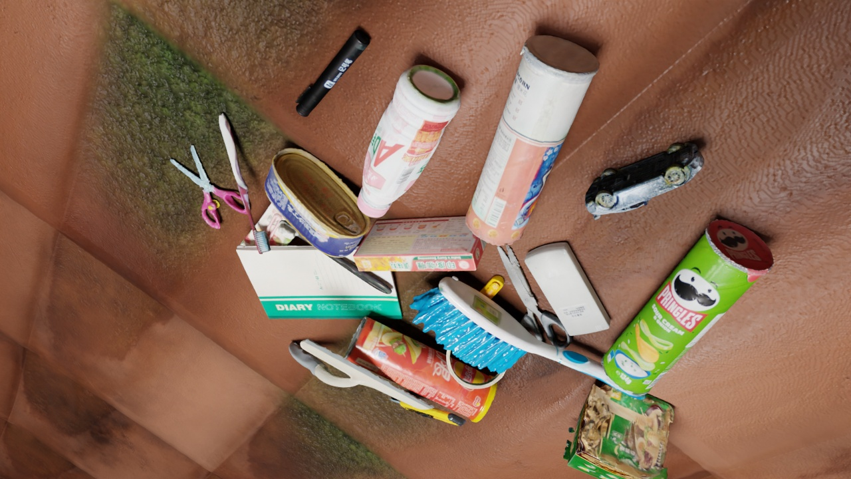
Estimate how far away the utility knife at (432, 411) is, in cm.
94.9
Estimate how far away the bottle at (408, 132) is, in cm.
68.1
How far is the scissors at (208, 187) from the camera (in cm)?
85.4
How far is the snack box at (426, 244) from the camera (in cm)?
74.2
